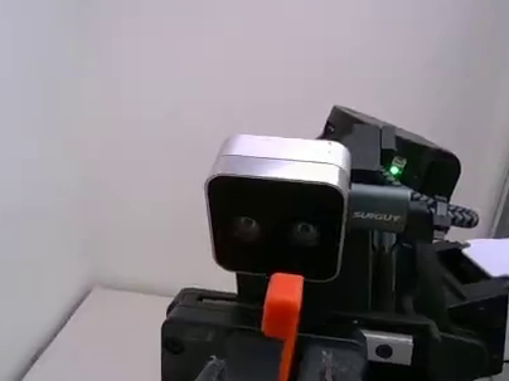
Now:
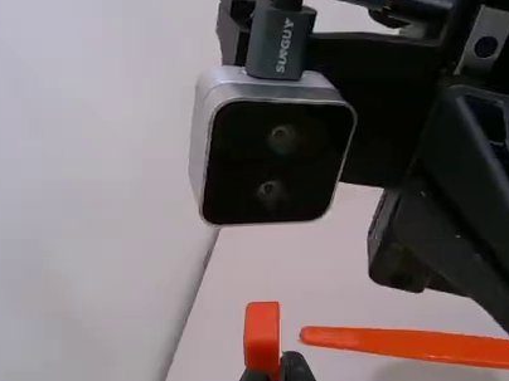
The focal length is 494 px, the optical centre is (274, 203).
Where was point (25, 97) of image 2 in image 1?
out of view
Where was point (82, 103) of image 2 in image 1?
out of view
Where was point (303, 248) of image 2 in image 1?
[131, 377]
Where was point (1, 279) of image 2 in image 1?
out of view
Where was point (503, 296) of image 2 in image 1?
on the gripper
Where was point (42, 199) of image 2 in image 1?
out of view
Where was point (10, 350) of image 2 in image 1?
out of view
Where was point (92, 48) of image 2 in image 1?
out of view
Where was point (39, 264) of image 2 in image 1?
out of view
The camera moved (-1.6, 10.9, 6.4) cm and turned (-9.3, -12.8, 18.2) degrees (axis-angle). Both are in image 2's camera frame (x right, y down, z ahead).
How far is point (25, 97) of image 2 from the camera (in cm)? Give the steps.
Same point in image 1: out of view, so can't triangulate
Depth by eye ≈ 49.5 cm
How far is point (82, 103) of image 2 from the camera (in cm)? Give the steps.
Same point in image 1: out of view, so can't triangulate
Depth by eye ≈ 58.7 cm
